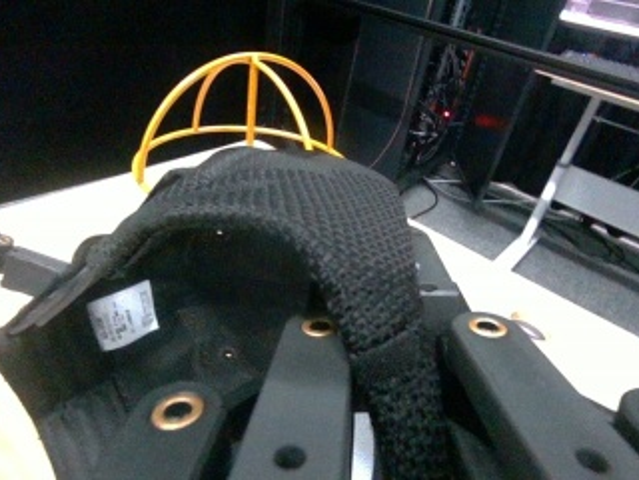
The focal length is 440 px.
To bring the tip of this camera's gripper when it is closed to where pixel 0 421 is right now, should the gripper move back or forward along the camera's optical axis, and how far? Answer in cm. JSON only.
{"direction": "forward", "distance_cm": 21.2}

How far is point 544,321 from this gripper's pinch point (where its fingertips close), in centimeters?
48.1

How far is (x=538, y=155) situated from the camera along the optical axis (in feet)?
6.57

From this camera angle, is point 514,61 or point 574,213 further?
point 574,213

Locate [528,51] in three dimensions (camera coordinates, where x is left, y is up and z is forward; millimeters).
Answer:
(-496, 448, 1007)

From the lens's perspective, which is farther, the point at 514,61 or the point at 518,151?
the point at 518,151

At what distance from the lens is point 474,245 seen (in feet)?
5.79

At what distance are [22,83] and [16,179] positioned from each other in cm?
26.2

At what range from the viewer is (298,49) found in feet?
5.29

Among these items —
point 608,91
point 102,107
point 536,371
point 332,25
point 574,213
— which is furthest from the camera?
point 574,213

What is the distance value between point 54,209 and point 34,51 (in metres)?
0.74

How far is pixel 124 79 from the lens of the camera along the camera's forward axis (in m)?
1.25

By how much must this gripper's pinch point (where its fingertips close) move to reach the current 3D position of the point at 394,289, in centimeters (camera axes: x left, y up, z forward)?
(0.0, -0.2, -3.7)

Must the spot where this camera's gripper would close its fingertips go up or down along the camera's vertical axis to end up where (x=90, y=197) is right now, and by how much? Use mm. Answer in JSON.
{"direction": "up", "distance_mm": 63}

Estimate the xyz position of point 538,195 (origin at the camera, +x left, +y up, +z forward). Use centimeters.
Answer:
(-107.4, 22.1, 208.5)

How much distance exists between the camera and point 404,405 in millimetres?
71

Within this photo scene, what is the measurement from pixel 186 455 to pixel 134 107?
4.722 ft

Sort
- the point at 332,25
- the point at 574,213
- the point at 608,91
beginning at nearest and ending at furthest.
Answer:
1. the point at 608,91
2. the point at 332,25
3. the point at 574,213

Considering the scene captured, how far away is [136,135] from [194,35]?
355mm

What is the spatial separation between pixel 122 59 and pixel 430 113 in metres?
1.35

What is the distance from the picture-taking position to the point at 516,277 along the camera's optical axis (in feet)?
1.89

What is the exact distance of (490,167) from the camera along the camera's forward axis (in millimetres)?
1710

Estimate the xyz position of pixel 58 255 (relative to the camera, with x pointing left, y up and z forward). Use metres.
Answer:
(0.281, -0.016, 0.477)

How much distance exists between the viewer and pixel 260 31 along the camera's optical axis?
1495 mm

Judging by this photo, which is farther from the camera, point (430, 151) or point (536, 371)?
point (430, 151)

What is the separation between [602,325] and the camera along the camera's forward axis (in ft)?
1.70

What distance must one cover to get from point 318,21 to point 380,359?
1.69 m
